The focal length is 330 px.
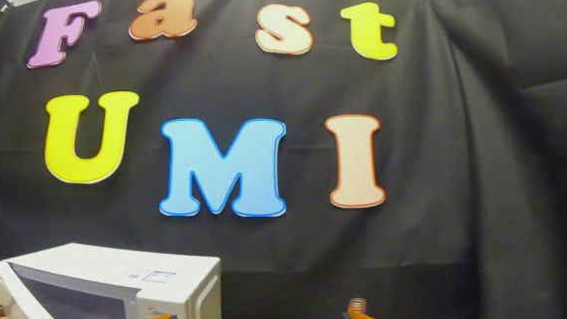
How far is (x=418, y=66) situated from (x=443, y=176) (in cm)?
44.5

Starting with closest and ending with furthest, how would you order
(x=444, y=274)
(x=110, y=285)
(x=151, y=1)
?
(x=110, y=285)
(x=444, y=274)
(x=151, y=1)

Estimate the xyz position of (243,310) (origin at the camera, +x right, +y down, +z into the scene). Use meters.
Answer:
(-0.109, 0.498, 0.825)

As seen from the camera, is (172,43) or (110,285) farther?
(172,43)

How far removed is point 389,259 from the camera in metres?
0.863

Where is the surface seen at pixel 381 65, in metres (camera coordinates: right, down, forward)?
(0.343, -0.372, 1.029)

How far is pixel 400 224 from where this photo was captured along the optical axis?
88.6 centimetres

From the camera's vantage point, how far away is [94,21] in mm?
997

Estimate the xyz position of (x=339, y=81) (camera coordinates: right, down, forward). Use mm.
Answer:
(187, -290, 1006)

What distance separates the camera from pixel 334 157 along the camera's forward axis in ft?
3.092

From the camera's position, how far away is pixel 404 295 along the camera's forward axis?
834 mm

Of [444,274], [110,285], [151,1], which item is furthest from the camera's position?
[151,1]

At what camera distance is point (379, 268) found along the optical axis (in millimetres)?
857

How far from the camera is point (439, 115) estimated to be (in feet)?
3.088

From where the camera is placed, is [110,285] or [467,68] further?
[467,68]

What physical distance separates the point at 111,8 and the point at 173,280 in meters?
1.199

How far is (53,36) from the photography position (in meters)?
0.957

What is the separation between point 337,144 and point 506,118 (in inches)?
20.34

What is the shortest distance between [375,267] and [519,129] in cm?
60.8

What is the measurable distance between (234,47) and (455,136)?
0.798m

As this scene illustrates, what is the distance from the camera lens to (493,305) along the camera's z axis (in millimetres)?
642

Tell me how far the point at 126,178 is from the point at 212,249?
0.360 m
